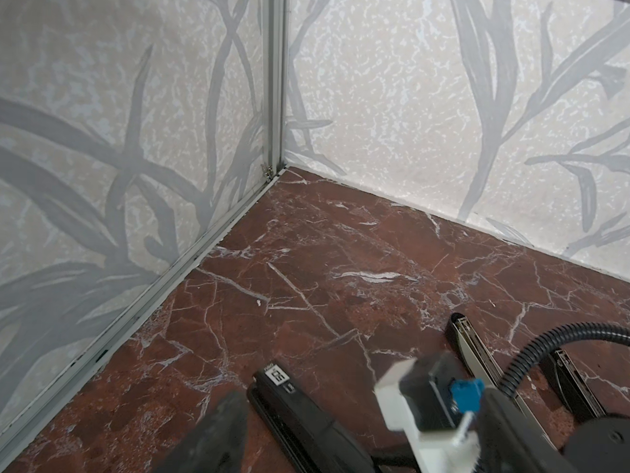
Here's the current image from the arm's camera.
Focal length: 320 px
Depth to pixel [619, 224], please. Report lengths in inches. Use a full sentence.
From the lens, pixel [619, 224] is about 19 inches away.

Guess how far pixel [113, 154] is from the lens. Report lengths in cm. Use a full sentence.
The estimated depth of pixel [113, 154] from the camera is 37 centimetres.

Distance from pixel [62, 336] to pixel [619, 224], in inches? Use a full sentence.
The straight-line distance between pixel [619, 224] and pixel [62, 336] is 32 inches.

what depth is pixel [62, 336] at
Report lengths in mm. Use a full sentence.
Relative to the camera, pixel [62, 336] sits at a depth of 381 millimetres.

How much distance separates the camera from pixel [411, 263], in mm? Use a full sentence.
From the viewpoint of this photo, pixel [411, 263] is 479 millimetres away.

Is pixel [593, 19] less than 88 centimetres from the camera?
yes

